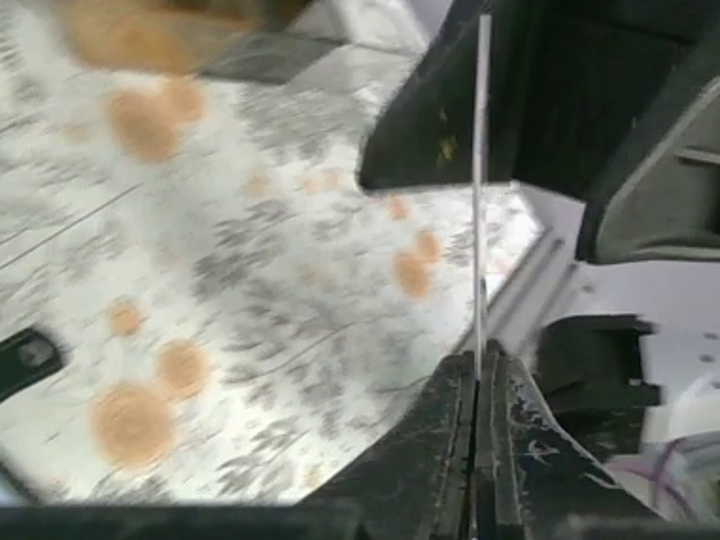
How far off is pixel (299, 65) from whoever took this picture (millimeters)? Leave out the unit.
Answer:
552
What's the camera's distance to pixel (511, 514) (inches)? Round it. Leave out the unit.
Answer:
3
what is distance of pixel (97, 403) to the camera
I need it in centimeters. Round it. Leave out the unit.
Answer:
39
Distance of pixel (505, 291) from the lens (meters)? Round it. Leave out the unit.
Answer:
0.70
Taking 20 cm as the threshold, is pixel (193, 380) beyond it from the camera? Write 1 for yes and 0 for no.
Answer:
1
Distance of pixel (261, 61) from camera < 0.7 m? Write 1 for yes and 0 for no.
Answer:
1
